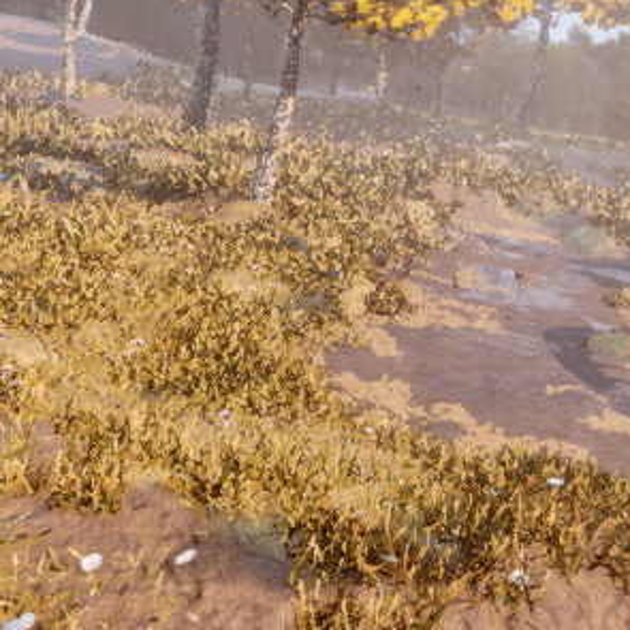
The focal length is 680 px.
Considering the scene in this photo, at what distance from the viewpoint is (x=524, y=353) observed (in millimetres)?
15943

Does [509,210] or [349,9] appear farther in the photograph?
[509,210]

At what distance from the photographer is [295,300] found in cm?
1598

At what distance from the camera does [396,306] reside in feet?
56.8

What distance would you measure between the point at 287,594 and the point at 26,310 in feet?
25.1

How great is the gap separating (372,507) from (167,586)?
213 centimetres

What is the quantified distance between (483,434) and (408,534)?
492cm

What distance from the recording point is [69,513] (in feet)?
24.6

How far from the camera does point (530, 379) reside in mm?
14409

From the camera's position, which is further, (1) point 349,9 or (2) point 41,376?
(1) point 349,9

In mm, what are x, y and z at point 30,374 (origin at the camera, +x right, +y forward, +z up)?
(-3983, 10447, -728)

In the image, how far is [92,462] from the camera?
26.6 ft

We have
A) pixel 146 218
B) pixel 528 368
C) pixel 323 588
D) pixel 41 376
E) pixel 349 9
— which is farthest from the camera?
pixel 349 9

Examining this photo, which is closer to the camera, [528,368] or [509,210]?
[528,368]

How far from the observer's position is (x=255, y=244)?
18.9 meters

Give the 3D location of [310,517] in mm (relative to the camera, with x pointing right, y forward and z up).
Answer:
(-4, 7495, -1973)

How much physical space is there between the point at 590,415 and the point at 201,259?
9.30m

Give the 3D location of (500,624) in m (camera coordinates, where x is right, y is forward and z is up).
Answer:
(1.73, 6.77, -2.75)

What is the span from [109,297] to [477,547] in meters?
9.35

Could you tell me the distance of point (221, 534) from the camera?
24.2 ft

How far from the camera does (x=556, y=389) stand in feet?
46.0

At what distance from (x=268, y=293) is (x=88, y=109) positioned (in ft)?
143

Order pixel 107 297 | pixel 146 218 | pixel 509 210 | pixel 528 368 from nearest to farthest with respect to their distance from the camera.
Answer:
pixel 107 297
pixel 528 368
pixel 146 218
pixel 509 210
